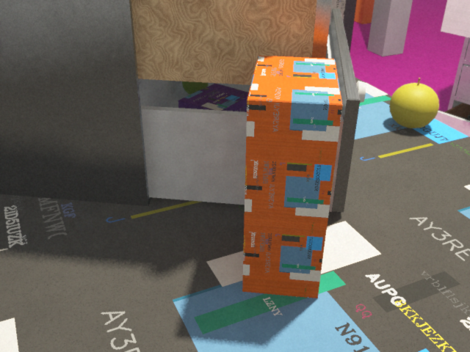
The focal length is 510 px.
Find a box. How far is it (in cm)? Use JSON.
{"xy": [289, 173], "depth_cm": 36.2}
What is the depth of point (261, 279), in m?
0.417
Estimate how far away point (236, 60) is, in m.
0.452
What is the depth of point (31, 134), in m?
0.507
